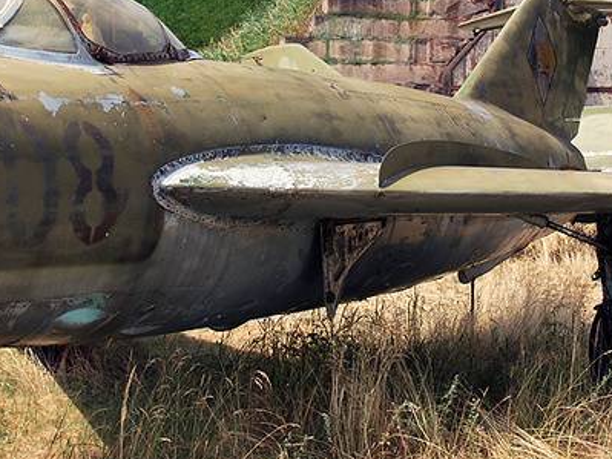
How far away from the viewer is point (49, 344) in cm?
617

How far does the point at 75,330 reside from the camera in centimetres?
606

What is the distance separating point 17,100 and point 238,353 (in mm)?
4447

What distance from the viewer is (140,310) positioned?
6276 mm

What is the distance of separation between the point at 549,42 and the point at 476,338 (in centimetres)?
325

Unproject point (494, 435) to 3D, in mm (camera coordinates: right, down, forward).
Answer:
(1123, 1221, 7121)

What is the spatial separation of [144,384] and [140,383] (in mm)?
669

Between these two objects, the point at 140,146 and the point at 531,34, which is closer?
the point at 140,146

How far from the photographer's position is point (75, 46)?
634 centimetres

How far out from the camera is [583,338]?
9.41 m

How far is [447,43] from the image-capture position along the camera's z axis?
25.3m

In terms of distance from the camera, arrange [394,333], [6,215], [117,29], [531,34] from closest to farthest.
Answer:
[6,215]
[117,29]
[394,333]
[531,34]

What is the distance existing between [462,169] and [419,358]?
5.16 ft

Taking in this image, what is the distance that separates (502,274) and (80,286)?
9.03 m

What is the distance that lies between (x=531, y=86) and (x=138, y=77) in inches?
199

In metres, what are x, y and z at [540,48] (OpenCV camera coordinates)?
(2.11, -1.63, 10.64)

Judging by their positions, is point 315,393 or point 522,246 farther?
point 522,246

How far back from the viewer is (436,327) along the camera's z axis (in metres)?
9.26

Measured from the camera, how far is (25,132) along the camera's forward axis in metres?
5.47

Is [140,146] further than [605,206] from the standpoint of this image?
No

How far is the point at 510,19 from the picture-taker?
10671 millimetres

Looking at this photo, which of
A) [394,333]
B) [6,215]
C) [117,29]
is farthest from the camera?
[394,333]

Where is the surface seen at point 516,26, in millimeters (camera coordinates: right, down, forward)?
(1850, -1785, 10416)
